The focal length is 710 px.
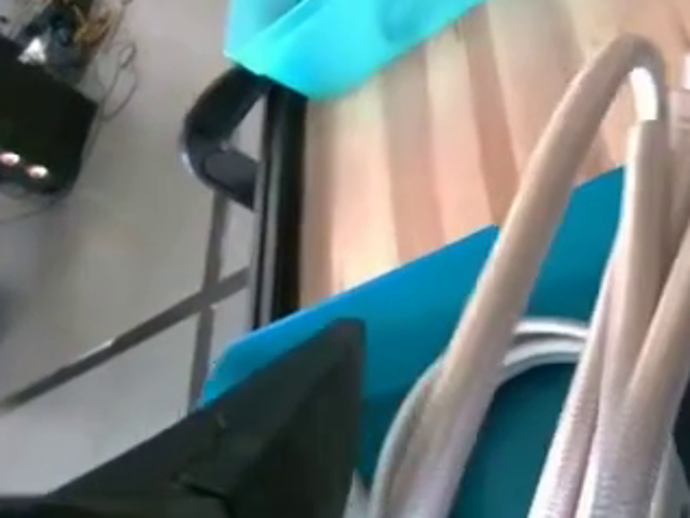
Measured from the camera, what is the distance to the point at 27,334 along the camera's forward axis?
114.85 inches

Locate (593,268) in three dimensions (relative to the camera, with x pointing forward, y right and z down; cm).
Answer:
(23.9, 8.8, 0.4)

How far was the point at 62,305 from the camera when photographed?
281.0 centimetres

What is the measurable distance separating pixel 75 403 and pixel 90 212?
881 mm

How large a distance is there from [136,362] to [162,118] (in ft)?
3.559

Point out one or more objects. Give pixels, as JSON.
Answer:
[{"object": "white cable", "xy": [623, 321]}]

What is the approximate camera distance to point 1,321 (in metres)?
3.152

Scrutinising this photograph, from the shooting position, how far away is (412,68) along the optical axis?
40.8cm

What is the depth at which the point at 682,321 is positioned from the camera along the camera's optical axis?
3.43 inches

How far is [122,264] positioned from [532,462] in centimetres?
246.9

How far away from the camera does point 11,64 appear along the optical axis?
3212 millimetres

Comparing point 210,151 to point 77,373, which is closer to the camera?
point 210,151

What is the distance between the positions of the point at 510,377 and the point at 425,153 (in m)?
0.143

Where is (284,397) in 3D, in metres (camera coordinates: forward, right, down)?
(0.079, -0.006, 0.015)

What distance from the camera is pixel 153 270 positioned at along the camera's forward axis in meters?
2.406

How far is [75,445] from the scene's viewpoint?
2.298 meters

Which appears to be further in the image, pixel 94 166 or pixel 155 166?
pixel 94 166

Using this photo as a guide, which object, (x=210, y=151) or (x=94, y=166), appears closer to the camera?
(x=210, y=151)
